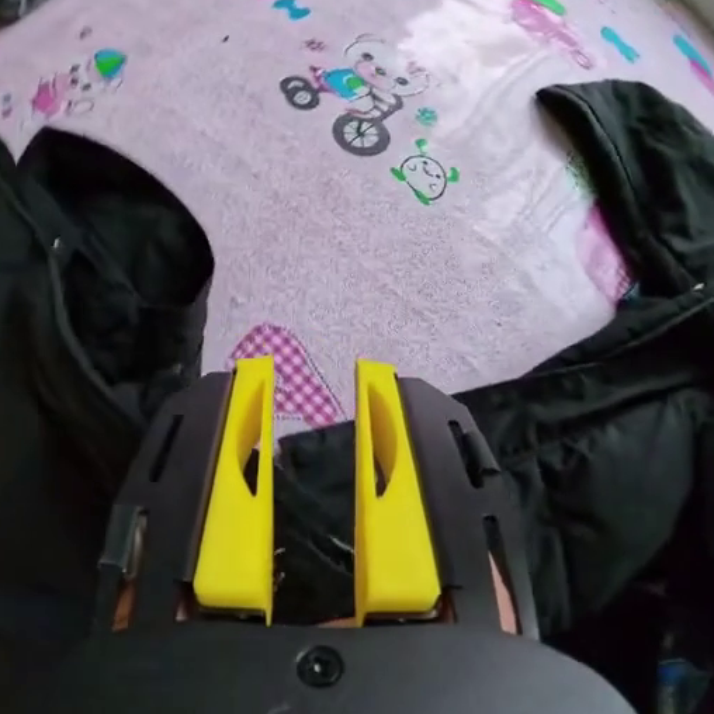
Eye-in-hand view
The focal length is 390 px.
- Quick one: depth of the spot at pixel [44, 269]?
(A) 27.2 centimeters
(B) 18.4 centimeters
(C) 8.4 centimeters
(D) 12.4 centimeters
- A
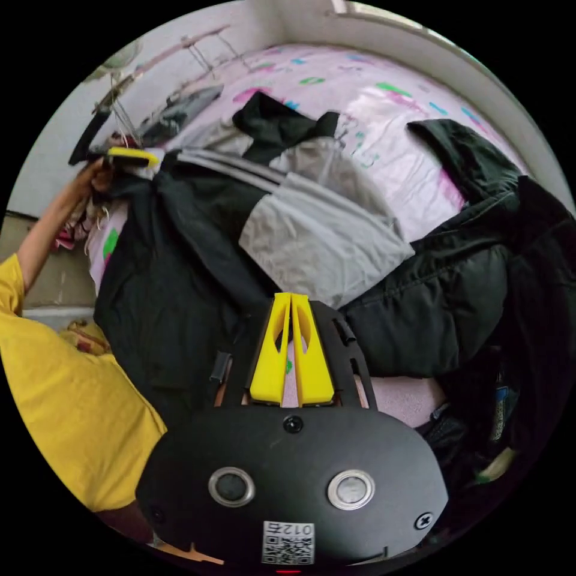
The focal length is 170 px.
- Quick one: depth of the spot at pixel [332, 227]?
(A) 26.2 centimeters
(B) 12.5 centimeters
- A
